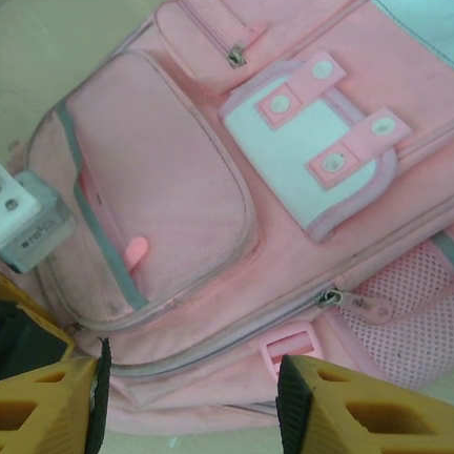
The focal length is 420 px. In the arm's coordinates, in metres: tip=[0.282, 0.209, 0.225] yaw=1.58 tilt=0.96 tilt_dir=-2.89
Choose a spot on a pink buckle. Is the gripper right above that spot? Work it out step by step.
Pink buckle: at (294, 338)
Where the gripper would land: (280, 403)
Error right in the picture ≈ 0.007 m
Error up in the picture ≈ 0.036 m
Picture right, in the arm's axes = (cos(yaw), sin(yaw)) = (cos(1.58), sin(1.58)) = (-0.009, 1.000)
Picture up, in the arm's axes = (-sin(yaw), cos(yaw)) = (-1.000, -0.009)
Move = error right × picture right + error up × picture up = 0.007 × (-0.009, 1.000) + 0.036 × (-1.000, -0.009) = (-0.036, 0.007) m
New position = tip + move = (0.282, 0.209) + (-0.036, 0.007) = (0.246, 0.216) m
Distance to move = √((-0.036)² + 0.007²) = 0.037 m
Lined up (within 0.02 m)? 0.037 ≥ 0.02, so no
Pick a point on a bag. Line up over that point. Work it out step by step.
Bag: at (288, 170)
Where the gripper would land: (280, 403)
Error right in the picture ≈ 0.017 m
Error up in the picture ≈ 0.132 m
Picture right, in the arm's axes = (cos(yaw), sin(yaw)) = (cos(1.58), sin(1.58)) = (-0.009, 1.000)
Picture up, in the arm's axes = (-sin(yaw), cos(yaw)) = (-1.000, -0.009)
Move = error right × picture right + error up × picture up = 0.017 × (-0.009, 1.000) + 0.132 × (-1.000, -0.009) = (-0.132, 0.016) m
New position = tip + move = (0.282, 0.209) + (-0.132, 0.016) = (0.150, 0.225) m
Distance to move = √((-0.132)² + 0.016²) = 0.133 m
Lined up already (within 0.02 m)? 0.133 ≥ 0.02, so no
